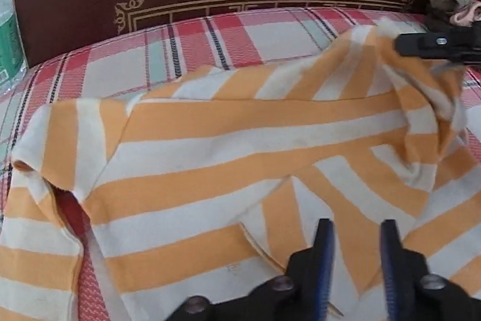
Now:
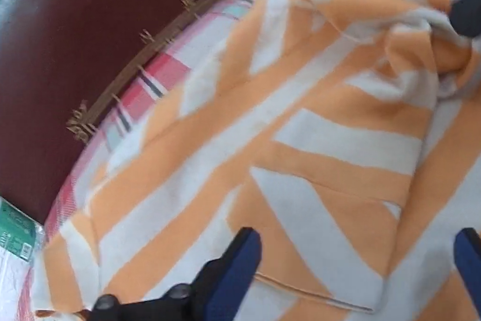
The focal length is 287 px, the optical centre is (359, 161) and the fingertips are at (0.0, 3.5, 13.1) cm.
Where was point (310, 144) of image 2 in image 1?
[340, 184]
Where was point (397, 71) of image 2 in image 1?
[412, 160]
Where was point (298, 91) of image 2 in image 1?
[340, 135]
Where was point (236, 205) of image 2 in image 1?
[270, 195]
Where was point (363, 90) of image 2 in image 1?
[390, 167]
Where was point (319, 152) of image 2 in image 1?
[344, 194]
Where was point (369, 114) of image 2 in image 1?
[386, 185]
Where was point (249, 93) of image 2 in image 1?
[304, 111]
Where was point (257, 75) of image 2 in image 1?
[316, 102]
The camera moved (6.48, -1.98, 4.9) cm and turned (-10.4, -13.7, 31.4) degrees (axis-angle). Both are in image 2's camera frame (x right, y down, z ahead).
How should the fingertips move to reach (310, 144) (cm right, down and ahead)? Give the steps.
Same point in image 1: (340, 184)
Lens distortion: small
With the camera's turn undone = (340, 184) rotated by (10.4, 13.7, -31.4) degrees = (407, 122)
Disparity in x = 407 - 310 = 97 px
Pixels from centre = 407 - 359 = 48 px
Depth = (focal length × move right - pixels from centre × move ahead) / disparity = (287 × 6.48 - 48 × 4.9) / 97 = (1859.76 - 235.2) / 97 = 1624.56 / 97 = 16.7 cm
Right of the camera = (x - centre x) × depth / focal length = (310 - 359) × 16.7 / 287 = -2.9 cm
Down from the camera = (y - centre y) × depth / focal length = (144 - 161) × 16.7 / 287 = -1.0 cm
Offset = (right, down, depth) - fingertips = (-2.9, -1.0, 16.7) - (0.0, 3.5, 13.1) = (-2.9, -4.5, 3.6) cm
Between the fingers? no
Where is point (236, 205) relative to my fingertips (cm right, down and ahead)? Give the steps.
Same point in image 1: (270, 195)
Lens distortion: large, but it has little effect on this depth
With the camera's turn undone = (270, 195) rotated by (10.4, 13.7, -31.4) degrees = (354, 166)
Disparity in x = 354 - 236 = 118 px
Pixels from centre = 354 - 359 = -5 px
Depth = (focal length × move right - pixels from centre × move ahead) / disparity = (287 × 6.48 - (-5) × 4.9) / 118 = (1859.76 - (-24.5)) / 118 = 1884.26 / 118 = 16.0 cm
Right of the camera ≈ -7.3 cm
Down from the camera ≈ 2.6 cm
Offset = (right, down, depth) - fingertips = (-7.3, 2.6, 16.0) - (0.0, 3.5, 13.1) = (-7.3, -0.9, 2.9) cm
Between the fingers? no
